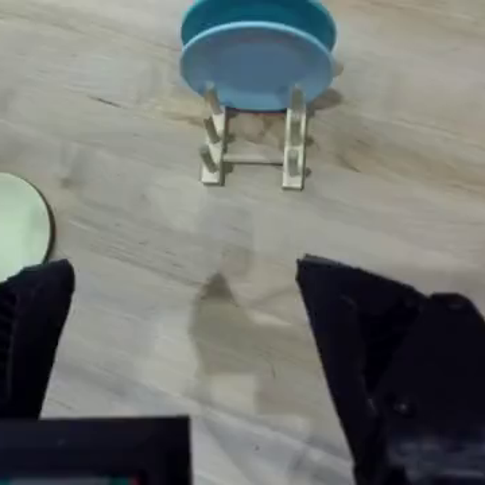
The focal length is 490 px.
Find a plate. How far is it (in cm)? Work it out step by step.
Pixel: (259, 58)
Edge pixels: (181, 66), (332, 66)
Size in the image = 332 - 181 = 151 px
Actual size ≈ 10.8 cm
Depth = focal length · actual size / size in the image = 490 · 10.8 / 151 = 35.0 cm
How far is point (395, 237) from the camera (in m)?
0.399
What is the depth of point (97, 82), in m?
0.462
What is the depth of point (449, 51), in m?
0.406
